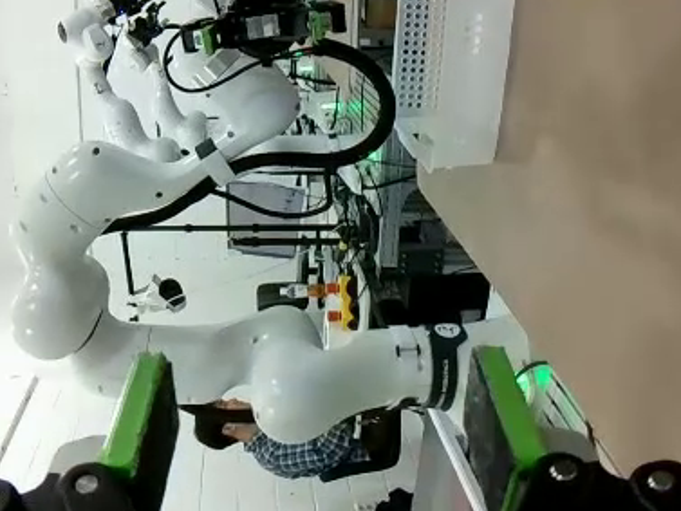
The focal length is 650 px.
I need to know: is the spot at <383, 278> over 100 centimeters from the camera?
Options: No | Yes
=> Yes
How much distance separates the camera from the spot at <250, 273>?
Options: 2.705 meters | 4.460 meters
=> 4.460 meters
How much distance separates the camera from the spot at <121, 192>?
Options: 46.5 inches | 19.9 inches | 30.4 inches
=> 30.4 inches
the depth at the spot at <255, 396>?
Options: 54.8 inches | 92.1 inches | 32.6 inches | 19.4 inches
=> 32.6 inches
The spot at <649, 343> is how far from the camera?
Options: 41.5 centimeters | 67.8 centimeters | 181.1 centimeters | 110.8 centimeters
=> 41.5 centimeters
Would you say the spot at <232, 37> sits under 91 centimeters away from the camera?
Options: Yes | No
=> Yes
